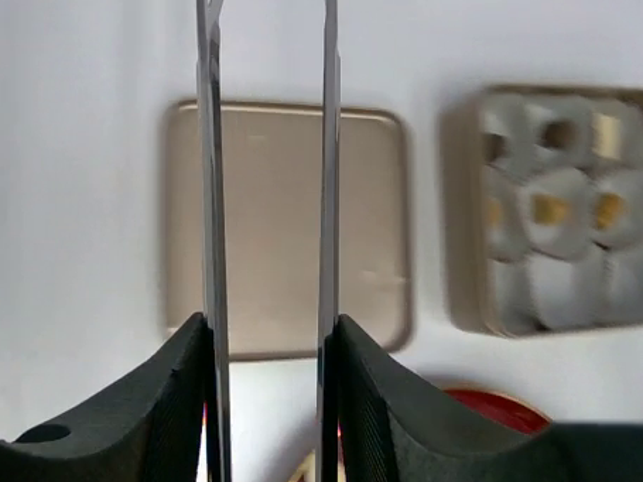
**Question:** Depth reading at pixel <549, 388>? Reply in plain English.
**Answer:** Pixel <549, 388> is at a depth of 18.5 in.

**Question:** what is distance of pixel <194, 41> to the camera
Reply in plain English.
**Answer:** The range from the camera to pixel <194, 41> is 15.8 in.

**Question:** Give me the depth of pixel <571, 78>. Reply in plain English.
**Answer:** The image puts pixel <571, 78> at a depth of 19.8 in.

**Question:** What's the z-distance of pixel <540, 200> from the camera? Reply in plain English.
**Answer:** Pixel <540, 200> sits 18.0 in from the camera.

